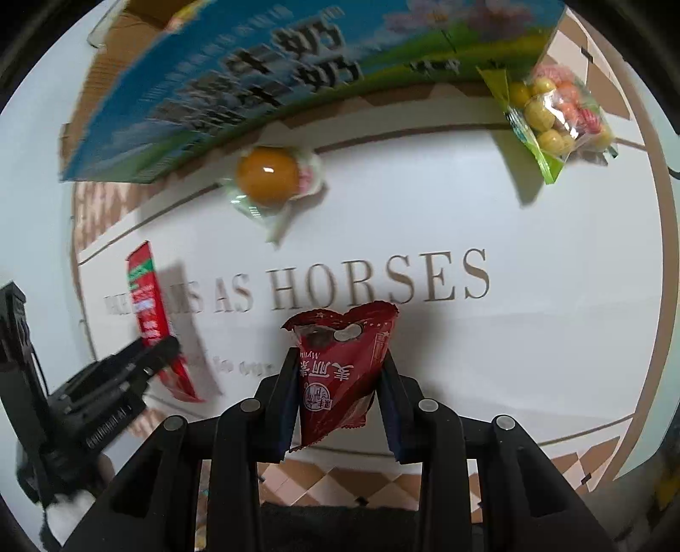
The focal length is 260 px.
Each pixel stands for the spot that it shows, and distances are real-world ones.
range pixel <465, 256> to pixel <434, 131>: 7.9 cm
depth reading for pixel <465, 256>: 13.9 cm
range to pixel <353, 292>: 16.5 cm
estimated depth of pixel <361, 290>: 16.4 cm
range to pixel <460, 257>: 14.0 cm
pixel <383, 189> depth estimate: 14.8 cm
spatial distance pixel <478, 383> to pixel <460, 257>: 8.4 cm
